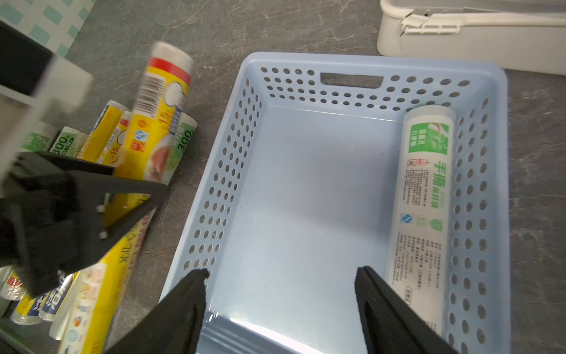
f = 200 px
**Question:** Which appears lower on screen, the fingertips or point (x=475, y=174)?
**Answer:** the fingertips

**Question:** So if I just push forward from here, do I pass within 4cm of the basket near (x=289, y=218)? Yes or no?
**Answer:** no

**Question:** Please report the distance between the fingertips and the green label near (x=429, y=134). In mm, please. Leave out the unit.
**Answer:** 208

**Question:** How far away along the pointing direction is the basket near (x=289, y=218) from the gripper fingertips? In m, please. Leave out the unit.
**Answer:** 0.145

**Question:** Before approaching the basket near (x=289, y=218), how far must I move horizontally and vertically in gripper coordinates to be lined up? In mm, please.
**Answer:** right: 13 / down: 79

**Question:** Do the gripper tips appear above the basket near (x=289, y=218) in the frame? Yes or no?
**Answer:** no

